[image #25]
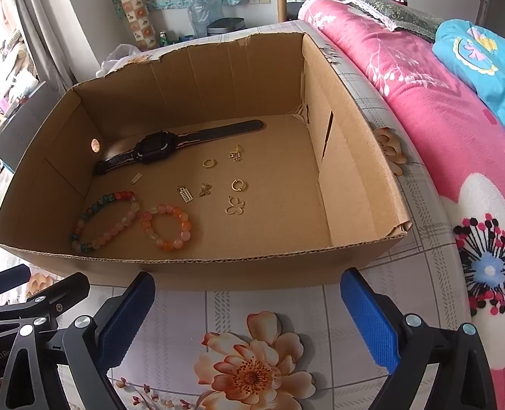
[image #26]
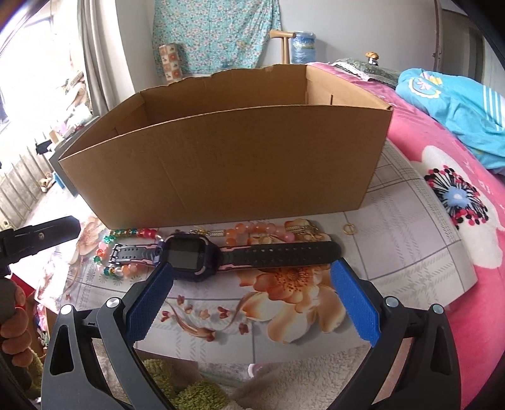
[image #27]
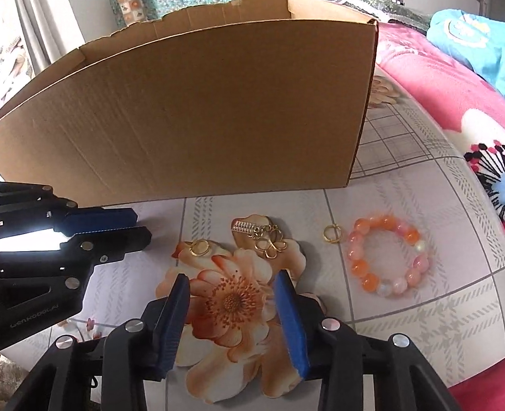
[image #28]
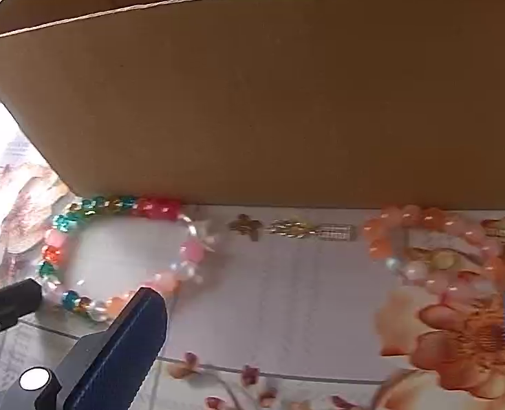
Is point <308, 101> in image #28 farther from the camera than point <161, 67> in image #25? No
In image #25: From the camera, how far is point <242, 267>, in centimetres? 9.6 centimetres
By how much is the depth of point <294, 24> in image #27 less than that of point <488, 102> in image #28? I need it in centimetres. 3.6 centimetres
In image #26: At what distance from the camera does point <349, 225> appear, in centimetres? 17.4 centimetres
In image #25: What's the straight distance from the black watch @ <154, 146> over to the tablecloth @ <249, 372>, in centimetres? 25.9 centimetres
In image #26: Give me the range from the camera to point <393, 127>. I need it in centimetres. 27.2 centimetres
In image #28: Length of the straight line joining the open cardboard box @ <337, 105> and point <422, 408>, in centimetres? 11.4 centimetres
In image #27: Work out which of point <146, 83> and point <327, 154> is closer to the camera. Point <146, 83>
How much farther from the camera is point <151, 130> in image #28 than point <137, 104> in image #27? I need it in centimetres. 5.7 centimetres
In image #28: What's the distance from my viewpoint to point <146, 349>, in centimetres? 9.9 centimetres
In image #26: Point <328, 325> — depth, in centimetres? 11.8 centimetres
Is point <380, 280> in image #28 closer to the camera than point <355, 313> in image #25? No
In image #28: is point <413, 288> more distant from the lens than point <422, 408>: Yes
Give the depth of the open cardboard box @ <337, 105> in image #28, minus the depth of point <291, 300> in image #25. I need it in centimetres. -4.7 centimetres
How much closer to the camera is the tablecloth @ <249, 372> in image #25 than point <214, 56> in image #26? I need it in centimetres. 138.6 centimetres
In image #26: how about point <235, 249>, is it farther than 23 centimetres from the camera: No
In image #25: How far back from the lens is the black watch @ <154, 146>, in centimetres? 25.9 centimetres
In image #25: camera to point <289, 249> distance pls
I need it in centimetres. 19.8 centimetres
